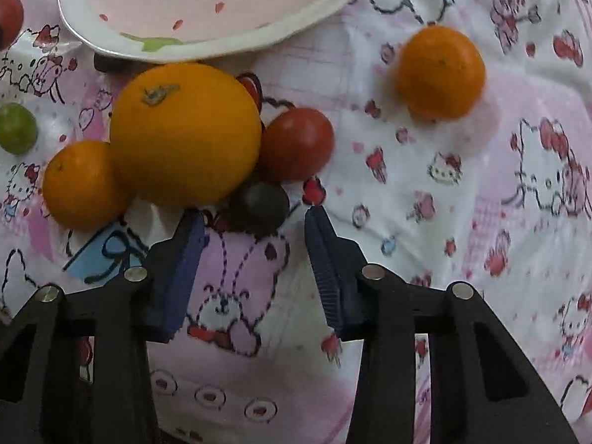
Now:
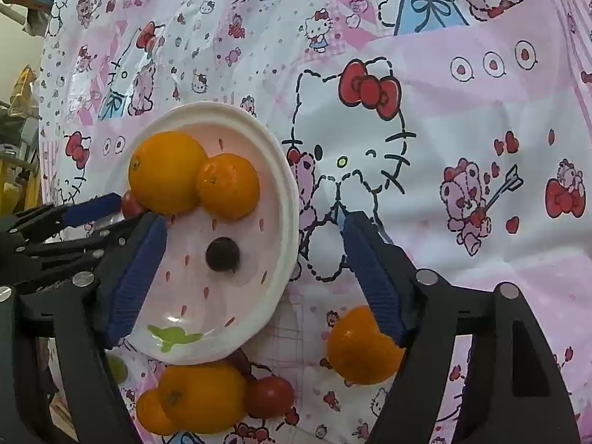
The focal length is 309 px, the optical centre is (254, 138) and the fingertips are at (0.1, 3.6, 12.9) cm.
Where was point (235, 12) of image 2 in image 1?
out of view
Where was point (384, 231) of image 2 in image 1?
out of view
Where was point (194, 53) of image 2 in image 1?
out of view
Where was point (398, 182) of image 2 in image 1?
out of view
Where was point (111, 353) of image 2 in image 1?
[21, 103]
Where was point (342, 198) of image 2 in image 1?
out of view
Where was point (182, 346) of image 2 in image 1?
[177, 47]
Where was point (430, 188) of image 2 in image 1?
out of view
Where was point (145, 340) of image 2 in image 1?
[117, 43]
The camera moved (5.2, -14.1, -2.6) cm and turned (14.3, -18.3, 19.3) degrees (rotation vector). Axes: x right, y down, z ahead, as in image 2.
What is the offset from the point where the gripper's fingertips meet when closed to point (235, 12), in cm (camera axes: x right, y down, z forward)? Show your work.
Match in image 1: out of view, so can't triangulate
Depth: about 26.0 cm
Right of the camera: about -1.7 cm
Down from the camera: about -11.2 cm
From the fingertips = (right, down, depth) - fingertips = (-1.7, -11.2, 26.0) - (0.1, 3.6, 12.9) = (-1.8, -14.8, 13.1) cm
If I closed now, would that point be between the fingertips? no
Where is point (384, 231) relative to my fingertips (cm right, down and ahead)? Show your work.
Match in image 1: out of view, so can't triangulate
Depth: about 14.6 cm
Right of the camera: about 6.8 cm
Down from the camera: about 4.9 cm
From the fingertips = (right, down, depth) - fingertips = (6.8, 4.9, 14.6) - (0.1, 3.6, 12.9) = (6.7, 1.3, 1.7) cm
If I closed now, would that point be between the fingertips? no
